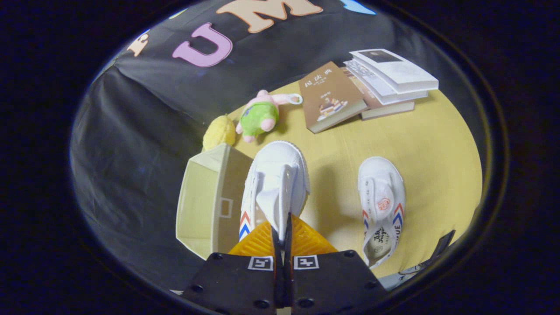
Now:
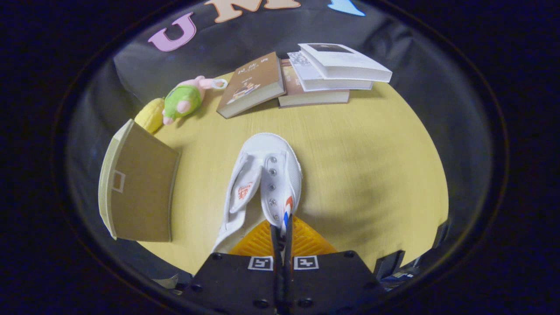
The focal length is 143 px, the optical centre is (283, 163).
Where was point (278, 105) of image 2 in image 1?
[360, 117]
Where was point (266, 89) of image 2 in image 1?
[353, 105]
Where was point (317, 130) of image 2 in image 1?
[399, 139]
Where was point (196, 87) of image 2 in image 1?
[272, 104]
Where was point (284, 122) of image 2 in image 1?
[372, 134]
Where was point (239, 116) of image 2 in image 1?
[327, 130]
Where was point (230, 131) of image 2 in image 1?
[325, 144]
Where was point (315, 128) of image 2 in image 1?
[398, 137]
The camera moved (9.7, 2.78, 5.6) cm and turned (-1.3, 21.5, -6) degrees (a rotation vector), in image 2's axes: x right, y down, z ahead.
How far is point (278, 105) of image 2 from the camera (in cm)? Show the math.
Same point in image 1: (360, 117)
Lens distortion: too large to triangulate
Estimated depth: about 30.9 cm
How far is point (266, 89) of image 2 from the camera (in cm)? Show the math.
Same point in image 1: (353, 105)
Lens distortion: too large to triangulate
Estimated depth: about 25.4 cm
